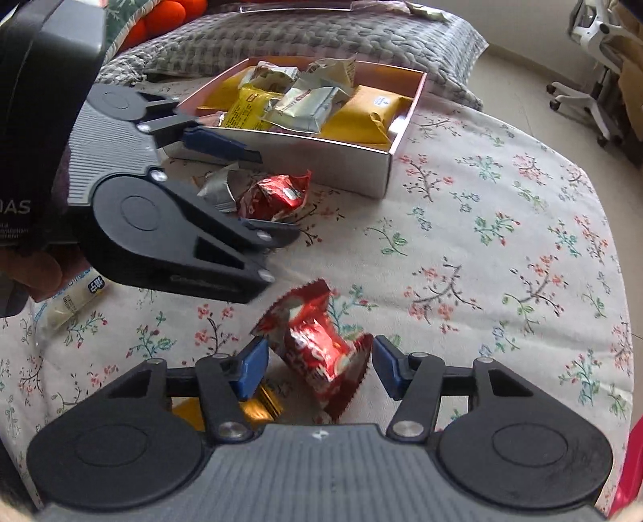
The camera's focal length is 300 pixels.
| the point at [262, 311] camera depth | 19.1 centimetres. |
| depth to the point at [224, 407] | 6.5 centimetres. |
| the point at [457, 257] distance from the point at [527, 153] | 21.6 centimetres. |
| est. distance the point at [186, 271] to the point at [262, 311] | 10.1 centimetres. |
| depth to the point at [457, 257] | 20.7 centimetres. |
